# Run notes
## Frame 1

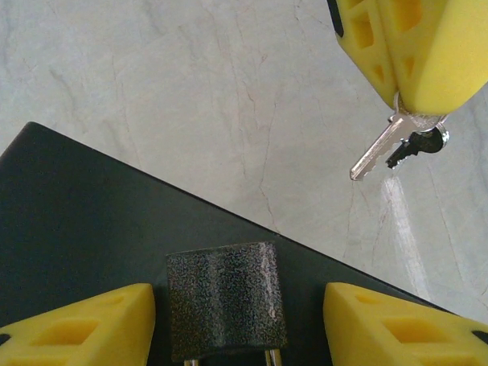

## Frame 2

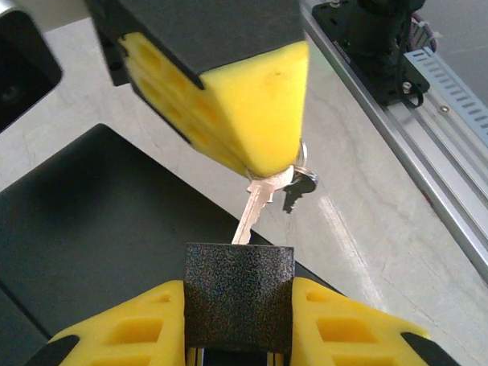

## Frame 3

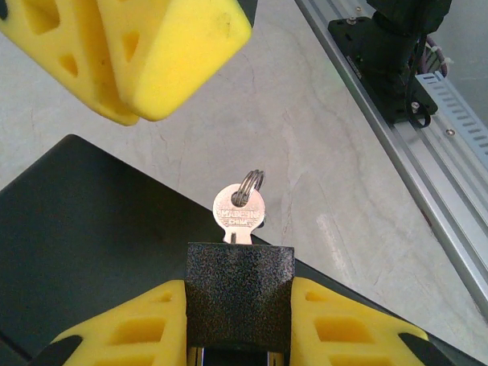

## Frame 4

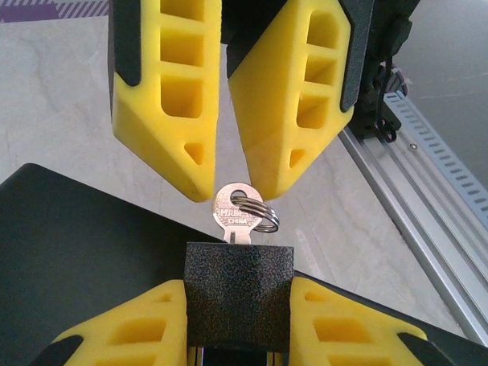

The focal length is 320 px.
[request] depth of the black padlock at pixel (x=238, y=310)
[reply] roughly 0.083 m
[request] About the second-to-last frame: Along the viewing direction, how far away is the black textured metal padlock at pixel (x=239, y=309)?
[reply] roughly 0.083 m
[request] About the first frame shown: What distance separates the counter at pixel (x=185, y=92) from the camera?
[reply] roughly 0.325 m
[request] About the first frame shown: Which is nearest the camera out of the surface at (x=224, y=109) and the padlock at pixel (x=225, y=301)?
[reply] the padlock at pixel (x=225, y=301)
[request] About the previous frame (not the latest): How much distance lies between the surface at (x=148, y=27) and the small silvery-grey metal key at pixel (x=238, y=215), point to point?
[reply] roughly 0.057 m
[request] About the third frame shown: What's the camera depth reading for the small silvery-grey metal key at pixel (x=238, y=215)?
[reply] roughly 0.098 m
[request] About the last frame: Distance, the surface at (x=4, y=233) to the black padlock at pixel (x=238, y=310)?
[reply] roughly 0.096 m
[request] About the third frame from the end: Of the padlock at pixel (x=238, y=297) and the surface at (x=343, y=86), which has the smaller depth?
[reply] the padlock at pixel (x=238, y=297)
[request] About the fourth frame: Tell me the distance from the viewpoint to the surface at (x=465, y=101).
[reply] roughly 0.480 m
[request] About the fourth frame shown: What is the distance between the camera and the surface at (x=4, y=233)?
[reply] roughly 0.116 m
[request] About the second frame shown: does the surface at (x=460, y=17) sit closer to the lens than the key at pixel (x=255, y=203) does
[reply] no
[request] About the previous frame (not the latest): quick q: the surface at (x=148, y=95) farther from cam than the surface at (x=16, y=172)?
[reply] no
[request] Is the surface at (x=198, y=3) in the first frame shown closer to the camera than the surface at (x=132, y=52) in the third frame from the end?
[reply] no
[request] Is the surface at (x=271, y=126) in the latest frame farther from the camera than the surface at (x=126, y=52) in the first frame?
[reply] no
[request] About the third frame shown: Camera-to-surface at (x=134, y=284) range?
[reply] roughly 0.105 m
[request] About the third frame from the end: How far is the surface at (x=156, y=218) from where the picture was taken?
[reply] roughly 0.126 m
